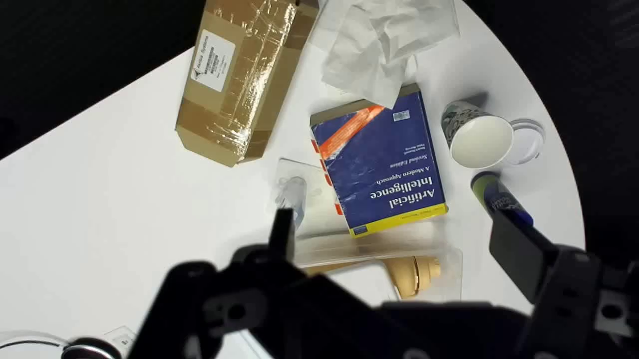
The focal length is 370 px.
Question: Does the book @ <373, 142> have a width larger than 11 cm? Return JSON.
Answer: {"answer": true}

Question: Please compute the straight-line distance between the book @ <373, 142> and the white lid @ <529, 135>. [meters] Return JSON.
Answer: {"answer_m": 0.27}

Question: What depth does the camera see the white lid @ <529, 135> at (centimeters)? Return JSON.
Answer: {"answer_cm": 63}

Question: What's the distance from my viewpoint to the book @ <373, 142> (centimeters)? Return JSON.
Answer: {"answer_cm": 61}

